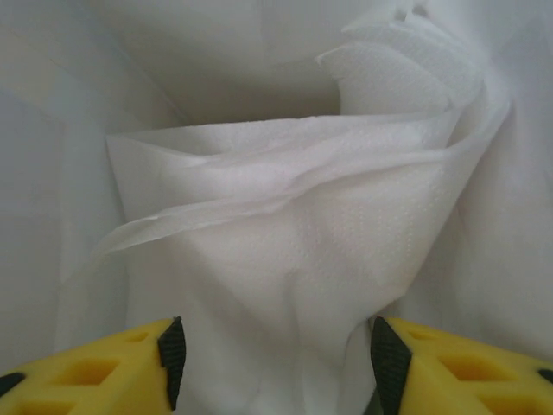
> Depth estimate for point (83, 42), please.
10.9 centimetres
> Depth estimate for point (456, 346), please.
7.1 centimetres
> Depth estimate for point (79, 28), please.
10.6 centimetres
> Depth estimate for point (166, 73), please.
14.5 centimetres
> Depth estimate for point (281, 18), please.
11.0 centimetres
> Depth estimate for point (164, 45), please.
12.5 centimetres
